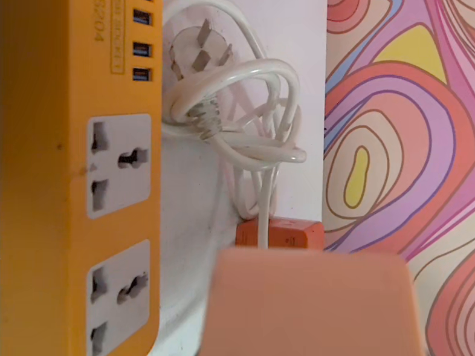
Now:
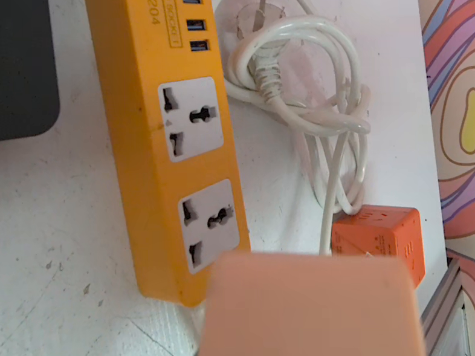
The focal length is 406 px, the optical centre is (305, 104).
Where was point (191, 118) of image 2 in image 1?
[119, 162]
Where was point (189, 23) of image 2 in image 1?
[135, 46]
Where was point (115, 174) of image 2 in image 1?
out of view
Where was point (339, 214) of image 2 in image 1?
hidden
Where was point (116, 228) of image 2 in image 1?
out of view
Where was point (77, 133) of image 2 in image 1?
out of view
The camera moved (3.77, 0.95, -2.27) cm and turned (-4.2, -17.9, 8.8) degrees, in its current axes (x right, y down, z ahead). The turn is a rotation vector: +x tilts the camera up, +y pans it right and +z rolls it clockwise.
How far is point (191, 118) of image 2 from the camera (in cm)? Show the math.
In image 1: (119, 162)
Lens distortion: small
Corrected for the turn = (119, 162) rotated by (4.2, 17.9, -8.8) degrees = (265, 144)
Parallax in x = 265 - 191 = 74 px
Pixels from centre = 265 - 305 = -40 px
Depth = (focal length · move right - pixels from centre · move ahead) / parallax = (406 · 3.77 - (-40) · (-2.27)) / 74 = (1530.62 - 90.8) / 74 = 1439.82 / 74 = 19.5 cm
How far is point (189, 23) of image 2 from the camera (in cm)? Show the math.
In image 1: (135, 46)
Lens distortion: small, but non-square pixels can throw off triangulation
Depth by eye ≈ 20.0 cm
